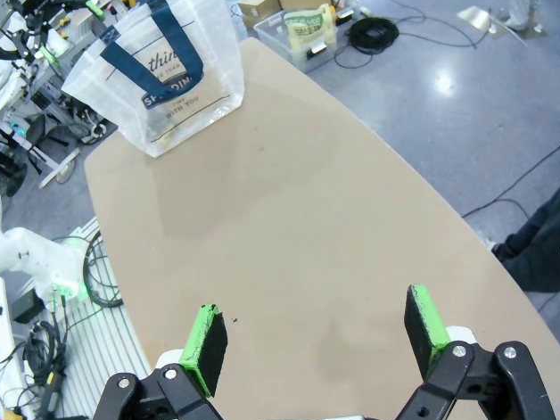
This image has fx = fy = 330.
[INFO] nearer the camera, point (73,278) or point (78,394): point (78,394)
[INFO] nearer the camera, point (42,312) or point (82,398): point (82,398)
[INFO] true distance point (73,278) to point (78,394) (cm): 42
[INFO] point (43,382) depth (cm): 64
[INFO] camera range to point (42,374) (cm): 64
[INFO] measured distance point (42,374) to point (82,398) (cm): 17
